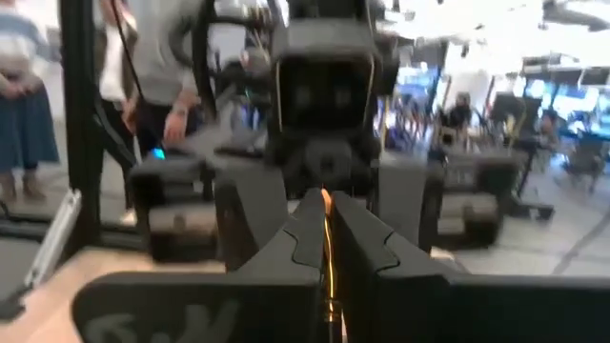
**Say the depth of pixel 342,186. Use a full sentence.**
Along the camera's viewing axis, pixel 342,186 is 15.5 cm out.

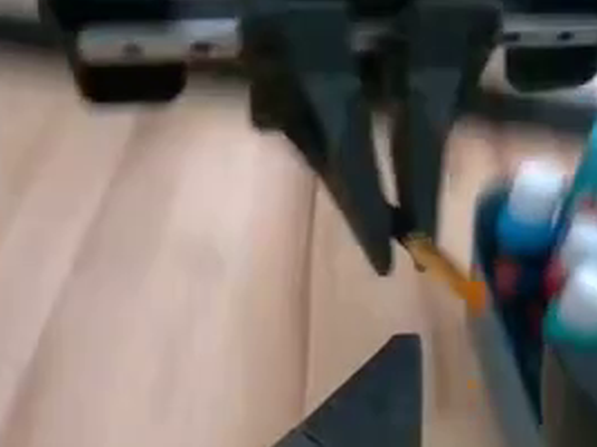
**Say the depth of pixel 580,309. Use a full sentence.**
Along the camera's viewing axis, pixel 580,309 is 31.9 cm out.

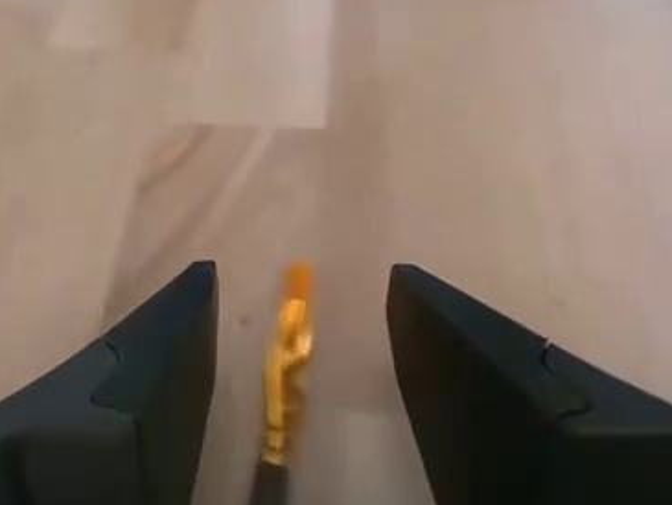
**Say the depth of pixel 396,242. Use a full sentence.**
Along the camera's viewing axis, pixel 396,242 is 14.0 cm out.

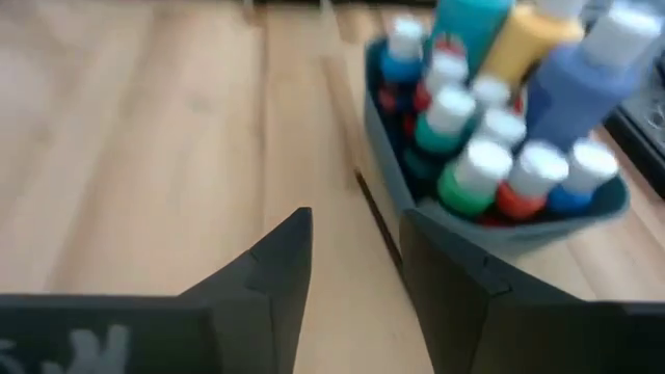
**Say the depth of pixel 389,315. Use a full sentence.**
Along the camera's viewing axis, pixel 389,315 is 23.4 cm out.

